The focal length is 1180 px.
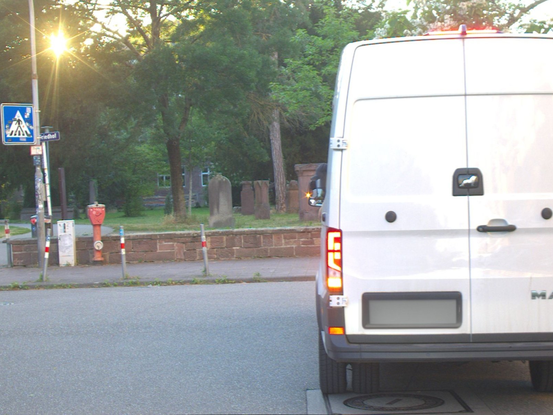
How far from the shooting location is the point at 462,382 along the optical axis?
948 centimetres

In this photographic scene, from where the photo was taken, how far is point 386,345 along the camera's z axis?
7.81 meters

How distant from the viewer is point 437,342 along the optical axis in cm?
771

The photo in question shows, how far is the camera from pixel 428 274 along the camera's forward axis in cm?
771

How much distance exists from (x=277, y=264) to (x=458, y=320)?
15.6m

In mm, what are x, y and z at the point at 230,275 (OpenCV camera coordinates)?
(-833, 1220, 21572)

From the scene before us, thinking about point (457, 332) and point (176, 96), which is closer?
point (457, 332)

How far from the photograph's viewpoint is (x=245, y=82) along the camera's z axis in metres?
39.6

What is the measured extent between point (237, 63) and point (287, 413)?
31013mm

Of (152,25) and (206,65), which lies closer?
(206,65)

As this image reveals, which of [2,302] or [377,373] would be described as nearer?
[377,373]

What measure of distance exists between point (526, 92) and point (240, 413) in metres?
2.94

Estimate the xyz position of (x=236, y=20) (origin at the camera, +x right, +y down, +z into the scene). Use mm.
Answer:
(-1377, -6350, 40434)

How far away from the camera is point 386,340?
776 cm

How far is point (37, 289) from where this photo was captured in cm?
2112

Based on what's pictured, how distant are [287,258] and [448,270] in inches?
644

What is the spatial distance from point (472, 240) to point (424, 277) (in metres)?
0.39

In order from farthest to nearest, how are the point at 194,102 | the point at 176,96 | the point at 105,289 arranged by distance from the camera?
the point at 194,102 → the point at 176,96 → the point at 105,289

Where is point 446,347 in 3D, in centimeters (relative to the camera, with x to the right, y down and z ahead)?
(111, 90, 774)

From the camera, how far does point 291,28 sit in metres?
46.1

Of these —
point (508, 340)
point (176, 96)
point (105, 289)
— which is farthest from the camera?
point (176, 96)

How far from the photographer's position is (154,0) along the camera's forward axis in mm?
40690

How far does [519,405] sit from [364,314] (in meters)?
1.52
